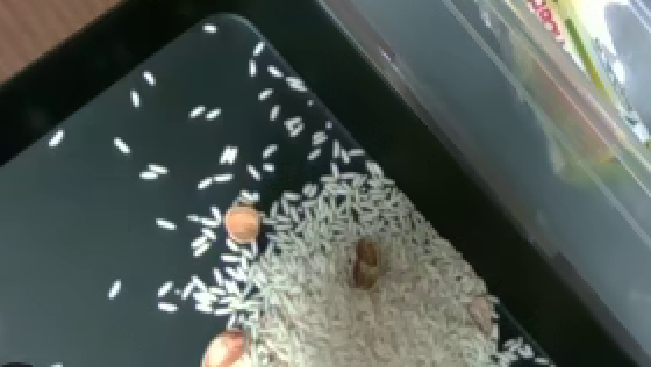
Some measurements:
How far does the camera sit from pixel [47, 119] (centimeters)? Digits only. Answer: 28.0
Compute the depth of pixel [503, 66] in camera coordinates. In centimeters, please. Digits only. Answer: 25.7
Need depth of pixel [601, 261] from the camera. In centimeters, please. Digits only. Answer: 29.7
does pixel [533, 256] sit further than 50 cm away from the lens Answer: No.
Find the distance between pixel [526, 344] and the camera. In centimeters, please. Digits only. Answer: 30.9
